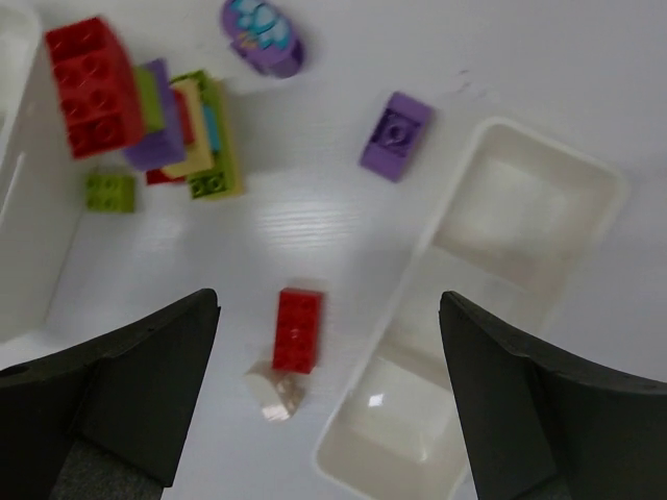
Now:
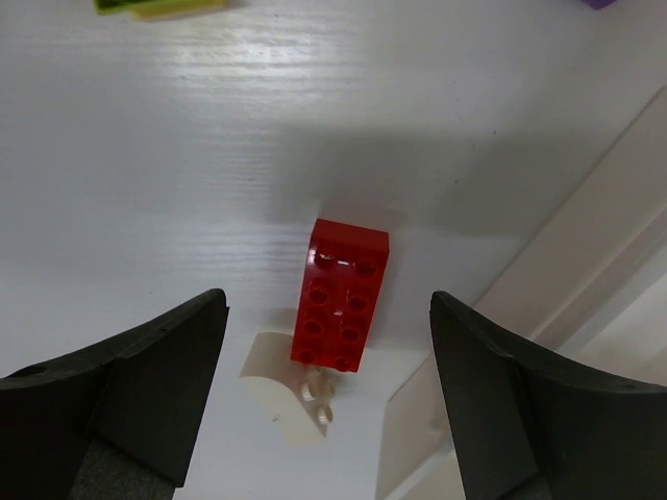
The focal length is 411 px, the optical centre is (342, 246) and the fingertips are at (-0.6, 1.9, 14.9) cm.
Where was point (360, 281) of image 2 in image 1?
[304, 313]
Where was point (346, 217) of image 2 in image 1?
[299, 285]
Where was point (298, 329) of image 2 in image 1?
[274, 348]
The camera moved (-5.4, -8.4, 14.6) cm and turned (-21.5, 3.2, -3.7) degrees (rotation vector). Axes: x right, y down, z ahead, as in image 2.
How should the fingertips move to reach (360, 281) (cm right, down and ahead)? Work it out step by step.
In image 1: (304, 313)
Lens distortion: small
Corrected for the turn = (304, 313) rotated by (21.5, -3.2, 3.7) degrees = (281, 153)
Parallax in y = 153 - 281 = -128 px
Pixels from centre = 153 - 246 = -93 px
Depth = (focal length · move down - pixels from centre · move ahead) / parallax = (411 · (-8.4) - (-93) · 14.6) / (-128) = (-3452.4 - (-1357.8)) / (-128) = -2094.6 / (-128) = 16.4 cm
Right of the camera = (x - centre x) · depth / focal length = (360 - 342) · 16.4 / 411 = 0.7 cm
Down from the camera = (y - centre y) · depth / focal length = (281 - 246) · 16.4 / 411 = 1.4 cm
From the fingertips = (right, down, depth) - fingertips = (0.7, 1.4, 16.4) - (-0.6, 1.9, 14.9) = (1.3, -0.5, 1.5) cm
Would closing now pinch that exact spot? maybe
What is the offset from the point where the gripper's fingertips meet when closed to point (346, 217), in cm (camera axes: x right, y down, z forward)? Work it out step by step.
In image 1: (299, 285)
Lens distortion: small
Corrected for the turn = (299, 285) rotated by (21.5, -3.2, 3.7) degrees = (276, 123)
Parallax in y = 123 - 217 = -94 px
Pixels from centre = 123 - 246 = -123 px
Depth = (focal length · move down - pixels from centre · move ahead) / parallax = (411 · (-8.4) - (-123) · 14.6) / (-94) = (-3452.4 - (-1795.8)) / (-94) = -1656.6 / (-94) = 17.6 cm
Right of the camera = (x - centre x) · depth / focal length = (346 - 342) · 17.6 / 411 = 0.2 cm
Down from the camera = (y - centre y) · depth / focal length = (217 - 246) · 17.6 / 411 = -1.2 cm
From the fingertips = (right, down, depth) - fingertips = (0.2, -1.2, 17.6) - (-0.6, 1.9, 14.9) = (0.8, -3.1, 2.7) cm
Would closing now pinch that exact spot? no
